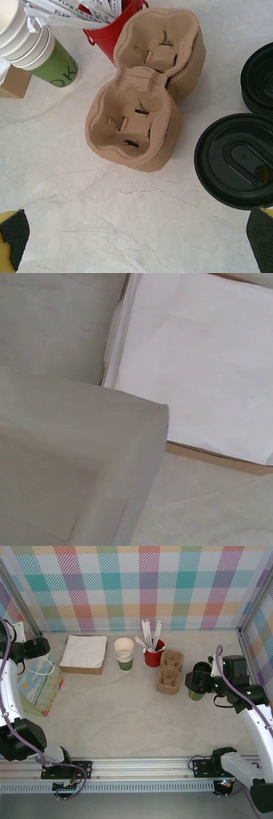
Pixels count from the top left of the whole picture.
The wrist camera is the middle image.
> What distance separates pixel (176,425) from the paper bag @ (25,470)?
159 mm.
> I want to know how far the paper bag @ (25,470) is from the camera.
369 mm.
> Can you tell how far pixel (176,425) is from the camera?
348 mm.
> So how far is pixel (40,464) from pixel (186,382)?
170 mm.
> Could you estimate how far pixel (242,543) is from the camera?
395 mm.
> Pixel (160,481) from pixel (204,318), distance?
181 mm.
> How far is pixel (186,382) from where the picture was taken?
362 mm.
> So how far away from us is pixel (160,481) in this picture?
393 mm.
